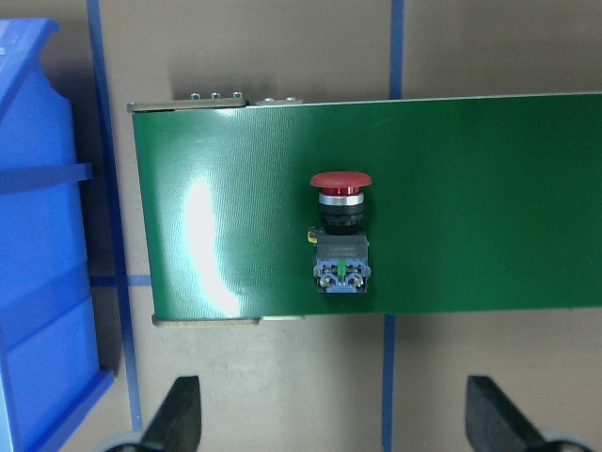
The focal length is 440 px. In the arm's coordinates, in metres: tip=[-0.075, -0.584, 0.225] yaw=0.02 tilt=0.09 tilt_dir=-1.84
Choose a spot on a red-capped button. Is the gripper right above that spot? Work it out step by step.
Red-capped button: pixel (335, 183)
Where the gripper would land: (326, 276)
Gap right in the image ≈ 0.006 m
Gap up in the image ≈ 0.062 m
Image right, in the arm's axes = (cos(yaw), sin(yaw)) = (cos(0.02), sin(0.02)) = (1.000, 0.020)
Image up, in the arm's axes = (-sin(yaw), cos(yaw)) = (-0.020, 1.000)
Move = gap right × image right + gap up × image up = 0.006 × (1.000, 0.020) + 0.062 × (-0.020, 1.000) = (0.005, 0.062) m
Target = tip + move = (-0.075, -0.584) + (0.005, 0.062) = (-0.070, -0.522) m
Distance to move = √(0.005² + 0.062²) = 0.062 m
Lined up (within 0.02 m)? 0.062 ≥ 0.02, so no
